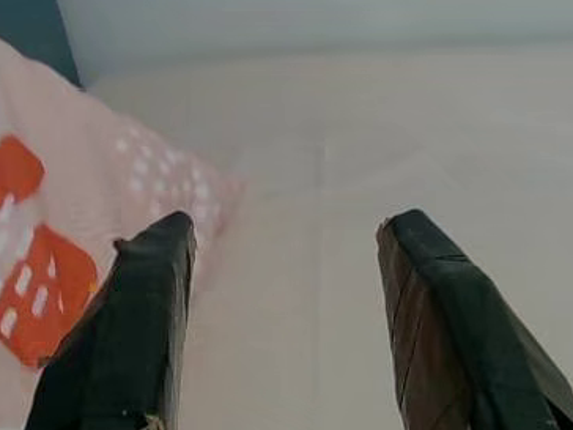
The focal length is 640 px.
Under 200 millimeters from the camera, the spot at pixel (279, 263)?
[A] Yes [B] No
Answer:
[B]
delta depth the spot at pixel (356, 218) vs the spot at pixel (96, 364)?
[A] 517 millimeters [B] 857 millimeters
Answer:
[A]
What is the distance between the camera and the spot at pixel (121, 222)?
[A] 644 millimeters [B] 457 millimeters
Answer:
[B]
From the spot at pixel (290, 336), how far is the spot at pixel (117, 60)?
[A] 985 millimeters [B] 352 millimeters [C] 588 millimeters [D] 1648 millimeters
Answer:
[C]
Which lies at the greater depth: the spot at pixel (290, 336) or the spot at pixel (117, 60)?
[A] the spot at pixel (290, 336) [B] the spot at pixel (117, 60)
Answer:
[B]
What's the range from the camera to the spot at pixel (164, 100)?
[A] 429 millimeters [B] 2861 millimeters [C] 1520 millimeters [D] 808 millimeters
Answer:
[D]
